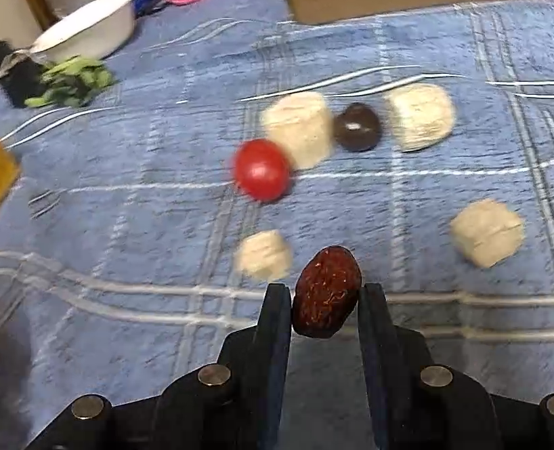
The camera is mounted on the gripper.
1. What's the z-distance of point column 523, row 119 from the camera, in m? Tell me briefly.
0.184 m.
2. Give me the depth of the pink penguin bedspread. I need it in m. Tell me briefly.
I don't see the pink penguin bedspread anywhere in the frame.
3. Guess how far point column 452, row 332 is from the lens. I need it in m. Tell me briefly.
About 0.141 m.
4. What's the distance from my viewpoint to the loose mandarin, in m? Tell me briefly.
The camera can't see the loose mandarin from here.
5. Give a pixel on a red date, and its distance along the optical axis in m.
column 325, row 289, 0.120 m
